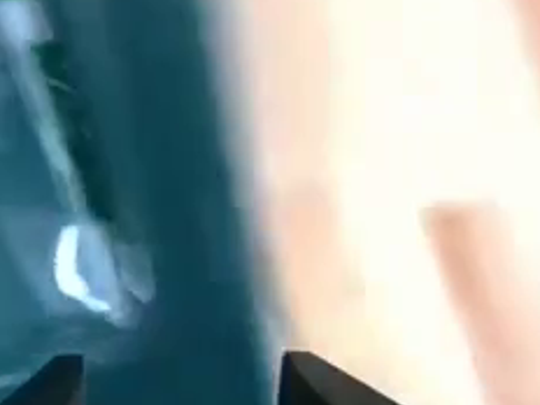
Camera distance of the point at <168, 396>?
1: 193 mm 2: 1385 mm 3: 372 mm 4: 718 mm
1
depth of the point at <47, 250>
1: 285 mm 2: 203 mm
2
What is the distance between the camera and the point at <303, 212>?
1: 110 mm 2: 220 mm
2
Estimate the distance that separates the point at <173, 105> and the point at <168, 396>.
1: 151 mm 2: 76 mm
2
